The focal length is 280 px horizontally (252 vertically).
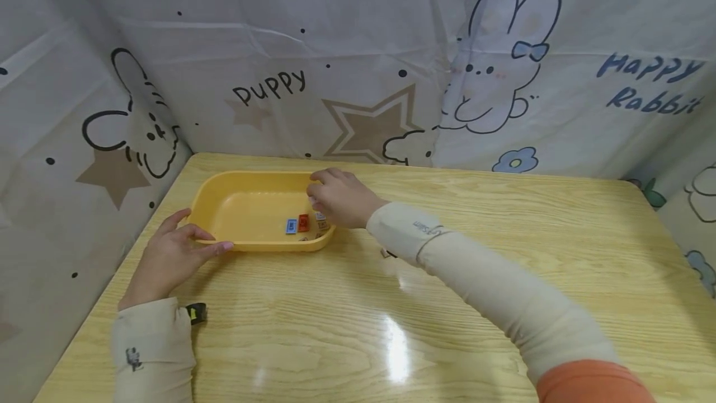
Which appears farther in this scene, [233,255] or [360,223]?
[233,255]

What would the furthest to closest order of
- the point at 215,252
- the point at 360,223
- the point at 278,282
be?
the point at 278,282 → the point at 215,252 → the point at 360,223

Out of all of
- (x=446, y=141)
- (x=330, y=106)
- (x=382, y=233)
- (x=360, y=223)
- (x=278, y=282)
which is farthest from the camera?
(x=446, y=141)

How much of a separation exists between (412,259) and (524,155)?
1.455 ft

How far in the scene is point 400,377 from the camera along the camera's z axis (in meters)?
0.390

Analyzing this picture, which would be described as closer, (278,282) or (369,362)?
(369,362)

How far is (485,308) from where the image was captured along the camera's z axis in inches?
10.25

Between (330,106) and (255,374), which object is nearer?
(255,374)

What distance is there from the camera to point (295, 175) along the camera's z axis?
56.0 cm

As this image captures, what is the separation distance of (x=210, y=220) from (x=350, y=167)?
305 millimetres

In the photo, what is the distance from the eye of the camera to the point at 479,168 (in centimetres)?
62.7

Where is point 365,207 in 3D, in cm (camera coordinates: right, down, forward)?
(0.2, 0.8, 36.7)

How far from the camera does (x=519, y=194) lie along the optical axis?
597mm

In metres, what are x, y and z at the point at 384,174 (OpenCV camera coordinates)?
(0.044, -0.069, 0.627)

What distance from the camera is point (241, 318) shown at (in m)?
0.423

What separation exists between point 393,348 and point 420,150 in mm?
411

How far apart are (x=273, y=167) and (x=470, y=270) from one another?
19.45 inches

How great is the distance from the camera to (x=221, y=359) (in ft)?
1.274

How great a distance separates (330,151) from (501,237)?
0.398 m

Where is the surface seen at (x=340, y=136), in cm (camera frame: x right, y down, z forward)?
(-4.8, -14.7, 56.4)

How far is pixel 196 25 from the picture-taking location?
16.23 inches

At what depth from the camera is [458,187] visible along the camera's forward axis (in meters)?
0.602

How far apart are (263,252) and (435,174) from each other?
0.400 metres
